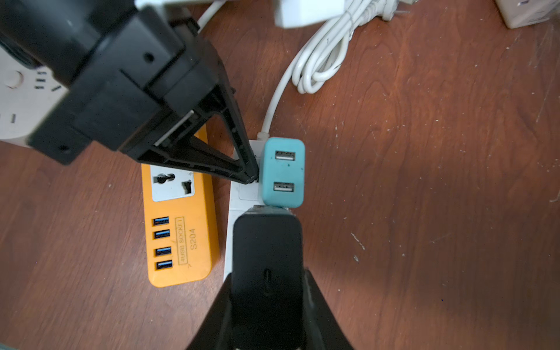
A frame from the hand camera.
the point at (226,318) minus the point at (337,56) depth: -12 cm
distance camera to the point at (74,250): 18 cm
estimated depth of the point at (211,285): 18 cm
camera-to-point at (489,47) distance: 23 cm
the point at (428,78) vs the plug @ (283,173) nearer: the plug @ (283,173)
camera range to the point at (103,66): 7 cm
